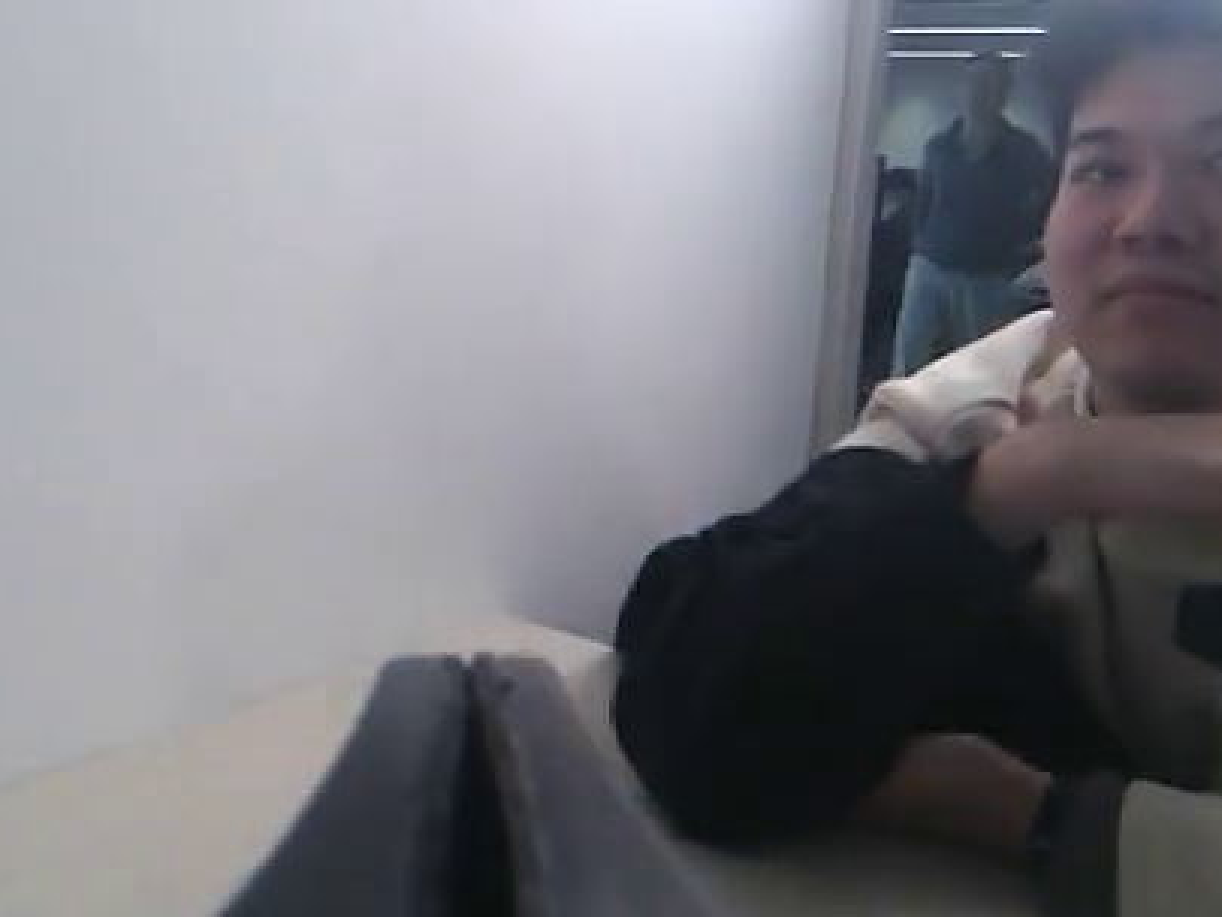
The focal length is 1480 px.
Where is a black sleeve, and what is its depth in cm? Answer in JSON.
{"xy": [837, 622], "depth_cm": 78.8}
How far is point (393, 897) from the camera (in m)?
0.081
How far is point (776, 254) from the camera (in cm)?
146.3
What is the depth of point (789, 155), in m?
1.463
